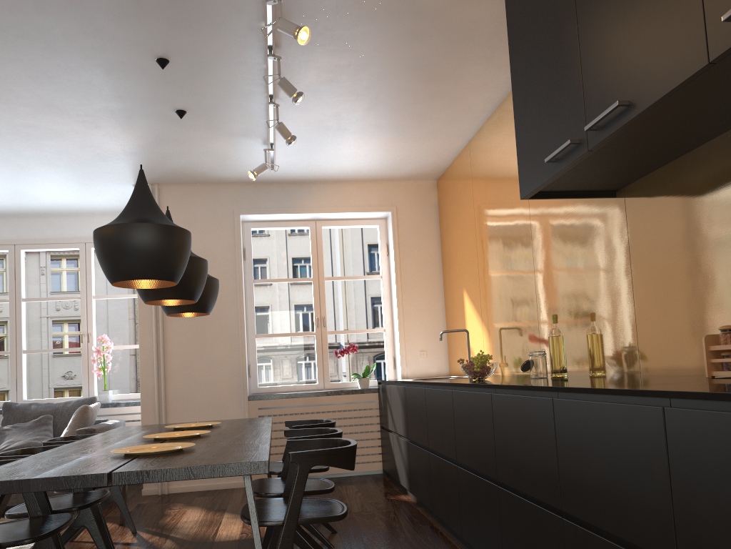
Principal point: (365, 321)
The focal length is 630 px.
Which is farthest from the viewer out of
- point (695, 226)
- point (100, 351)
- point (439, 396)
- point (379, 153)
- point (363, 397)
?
point (100, 351)

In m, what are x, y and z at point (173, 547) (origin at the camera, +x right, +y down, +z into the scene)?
(-1.14, 1.34, 3.76)

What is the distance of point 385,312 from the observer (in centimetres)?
623

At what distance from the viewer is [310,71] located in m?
3.80

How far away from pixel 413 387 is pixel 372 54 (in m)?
2.18

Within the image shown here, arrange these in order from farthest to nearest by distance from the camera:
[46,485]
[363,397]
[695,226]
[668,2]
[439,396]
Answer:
[363,397] → [439,396] → [695,226] → [46,485] → [668,2]

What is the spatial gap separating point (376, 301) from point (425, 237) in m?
48.3

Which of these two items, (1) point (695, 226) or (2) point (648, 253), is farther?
(2) point (648, 253)

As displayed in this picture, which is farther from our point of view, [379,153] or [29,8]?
[379,153]

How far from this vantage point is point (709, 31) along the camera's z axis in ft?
5.43

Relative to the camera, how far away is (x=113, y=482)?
218 centimetres

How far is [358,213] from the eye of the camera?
606 cm

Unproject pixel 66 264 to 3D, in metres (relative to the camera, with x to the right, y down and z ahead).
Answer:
(-27.53, -5.25, 58.03)

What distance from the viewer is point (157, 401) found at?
560 cm

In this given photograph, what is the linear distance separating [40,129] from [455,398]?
343 centimetres

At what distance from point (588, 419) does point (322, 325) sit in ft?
14.3

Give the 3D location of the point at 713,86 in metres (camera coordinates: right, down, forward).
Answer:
(1.03, -0.70, 1.87)

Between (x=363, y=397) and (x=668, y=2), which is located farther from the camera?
(x=363, y=397)

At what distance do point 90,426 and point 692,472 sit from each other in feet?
15.9

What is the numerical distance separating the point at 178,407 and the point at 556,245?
3.63 meters

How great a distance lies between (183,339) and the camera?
18.8ft

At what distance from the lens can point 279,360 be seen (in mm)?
56128

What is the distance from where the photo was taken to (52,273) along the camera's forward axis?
5782 cm
